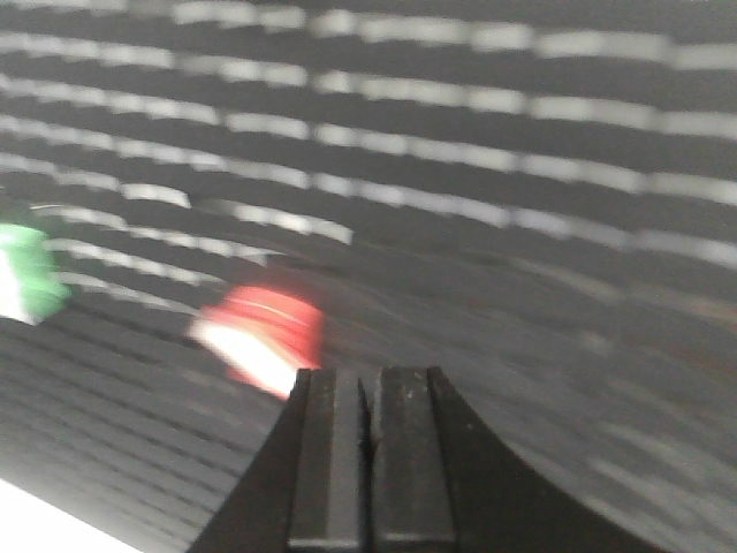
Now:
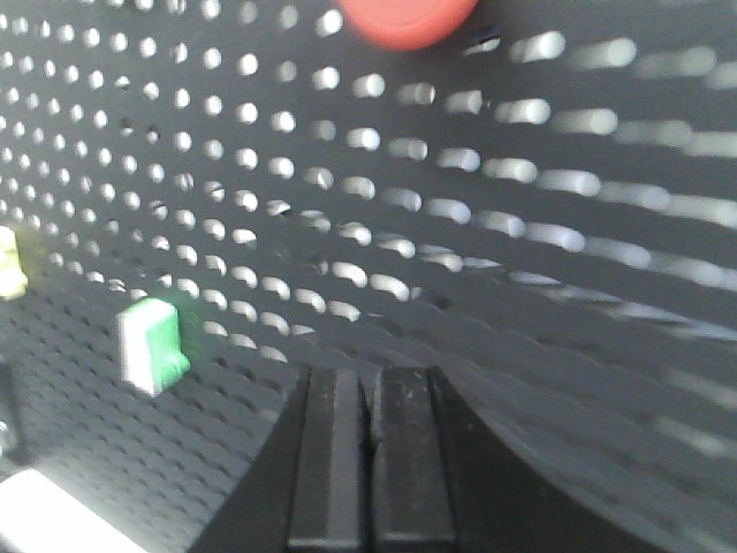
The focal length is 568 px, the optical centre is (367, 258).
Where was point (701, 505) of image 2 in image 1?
[611, 362]
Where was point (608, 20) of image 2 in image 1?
out of view
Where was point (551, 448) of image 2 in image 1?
[462, 325]
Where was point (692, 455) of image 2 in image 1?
[598, 311]
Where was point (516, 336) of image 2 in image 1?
[419, 211]
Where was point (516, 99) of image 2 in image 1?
out of view
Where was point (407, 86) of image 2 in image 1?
out of view
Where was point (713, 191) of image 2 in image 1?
[602, 21]
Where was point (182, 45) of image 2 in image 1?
out of view
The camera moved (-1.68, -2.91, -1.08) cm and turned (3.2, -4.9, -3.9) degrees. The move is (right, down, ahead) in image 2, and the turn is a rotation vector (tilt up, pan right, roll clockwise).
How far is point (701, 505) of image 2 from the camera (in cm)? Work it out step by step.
Match in image 1: (611, 362)
Lens distortion: small
Without the rotation = (611, 362) rotated by (-3.2, 4.9, 3.9) degrees = (665, 419)
Shift in y = 419 - 505 = -86 px
Pixels from centre = 419 - 258 = 161 px
Depth = (focal length × move down - pixels from centre × move ahead) / shift = (568 × (-2.91) - 161 × (-1.08)) / (-86) = (-1652.88 - (-173.88)) / (-86) = -1479 / (-86) = 17.2 cm
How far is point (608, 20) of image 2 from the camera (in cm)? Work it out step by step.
Match in image 1: out of view, so can't triangulate
Depth ≈ 15.2 cm
